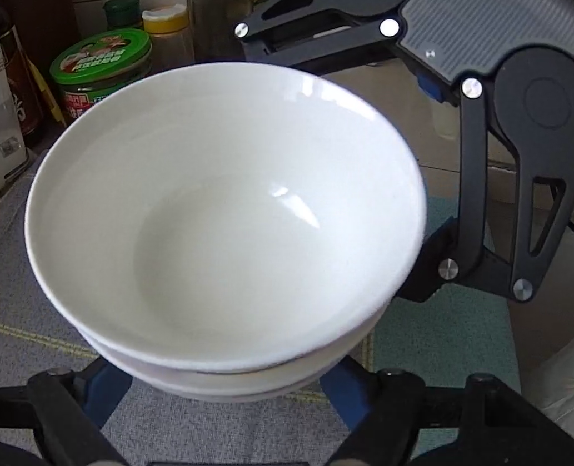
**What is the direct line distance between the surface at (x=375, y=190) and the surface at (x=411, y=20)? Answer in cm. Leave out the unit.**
6.9

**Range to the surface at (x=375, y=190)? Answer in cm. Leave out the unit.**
12.8

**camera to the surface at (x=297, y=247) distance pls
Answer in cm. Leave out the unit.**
14.3

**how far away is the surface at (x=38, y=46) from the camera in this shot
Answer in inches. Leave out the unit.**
13.4

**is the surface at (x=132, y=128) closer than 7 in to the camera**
Yes

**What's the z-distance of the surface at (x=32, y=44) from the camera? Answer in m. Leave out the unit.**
0.332

